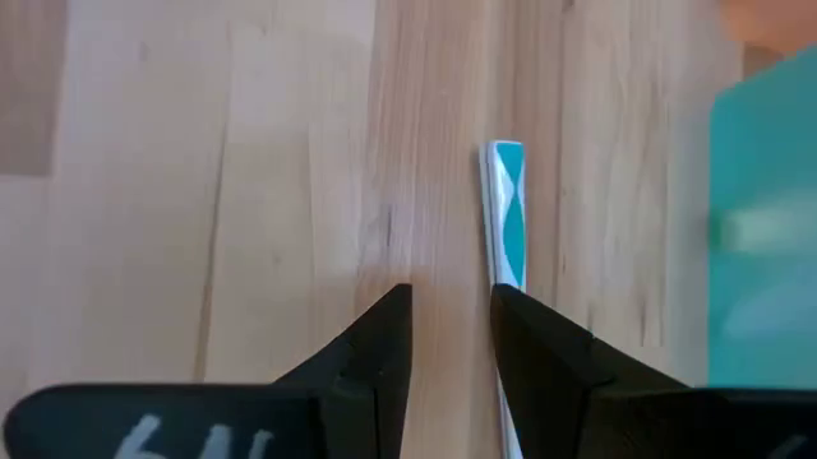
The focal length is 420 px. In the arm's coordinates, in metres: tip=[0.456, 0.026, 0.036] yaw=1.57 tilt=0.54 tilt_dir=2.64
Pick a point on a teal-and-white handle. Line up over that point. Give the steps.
Teal-and-white handle: at (503, 152)
Spot straight below the gripper: (413, 295)
Error right in the image ≈ 0.029 m
Error up in the image ≈ 0.051 m
Image right, in the arm's axes = (cos(yaw), sin(yaw)) = (cos(1.57), sin(1.57)) = (0.001, 1.000)
Image up, in the arm's axes = (-sin(yaw), cos(yaw)) = (-1.000, 0.001)
Move = error right × image right + error up × image up = 0.029 × (0.001, 1.000) + 0.051 × (-1.000, 0.001) = (-0.051, 0.029) m
Goal = tip + move = (0.456, 0.026) + (-0.051, 0.029) = (0.405, 0.055) m
Length of the move = √((-0.051)² + 0.029²) = 0.059 m
Already lined up (within 0.02 m)? 0.059 ≥ 0.02, so no
